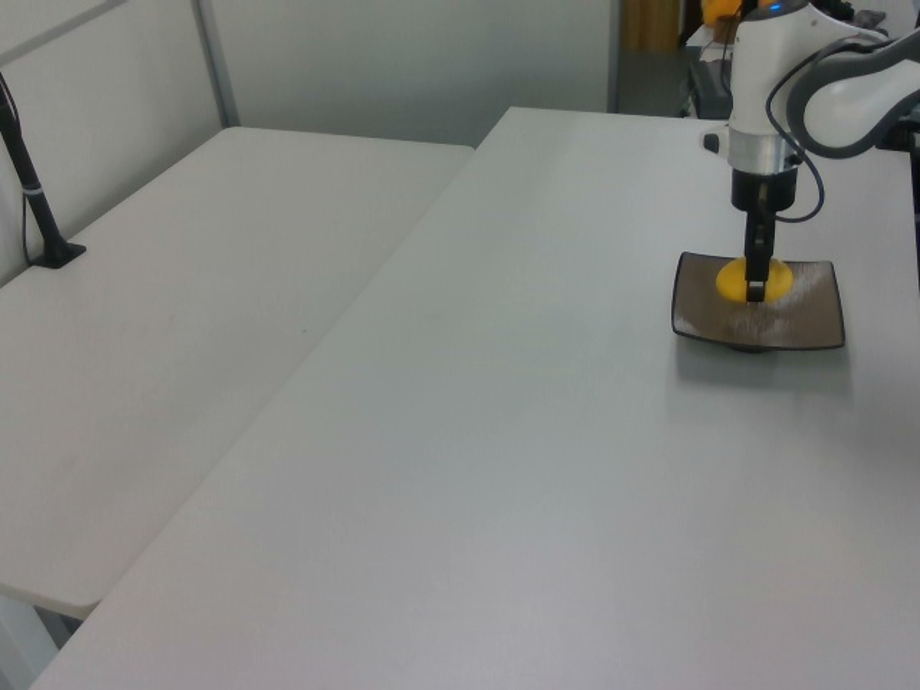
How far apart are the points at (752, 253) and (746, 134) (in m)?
0.144
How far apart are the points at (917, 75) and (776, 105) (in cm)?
16.8
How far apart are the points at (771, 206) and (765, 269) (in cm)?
7.7
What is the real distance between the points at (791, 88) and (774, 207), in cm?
14.7
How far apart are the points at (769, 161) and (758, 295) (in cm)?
18.2
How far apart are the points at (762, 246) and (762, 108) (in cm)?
16.3
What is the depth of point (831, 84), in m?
0.868
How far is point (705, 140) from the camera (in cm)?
109.8
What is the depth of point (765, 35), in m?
0.947
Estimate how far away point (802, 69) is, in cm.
96.4
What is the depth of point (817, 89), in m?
0.877
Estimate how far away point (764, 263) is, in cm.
106.9
